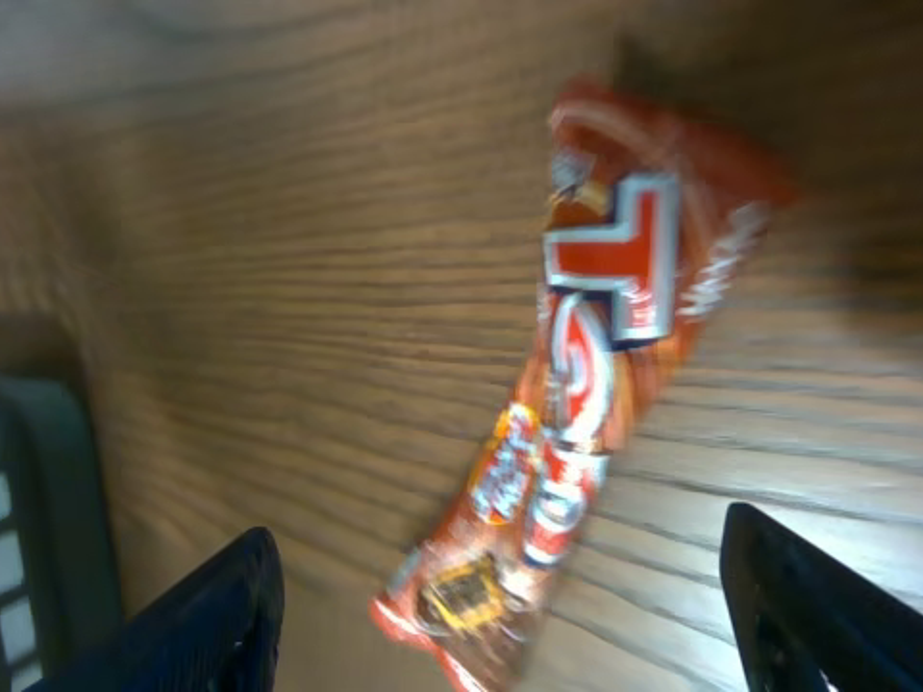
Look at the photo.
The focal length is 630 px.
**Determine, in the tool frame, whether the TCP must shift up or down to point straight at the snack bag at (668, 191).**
Up.

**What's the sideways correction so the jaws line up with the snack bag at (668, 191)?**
0.034 m right.

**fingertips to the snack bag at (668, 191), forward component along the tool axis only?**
0.045 m.

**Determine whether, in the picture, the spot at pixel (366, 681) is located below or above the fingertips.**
Below.

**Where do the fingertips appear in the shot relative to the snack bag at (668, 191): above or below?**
Below.

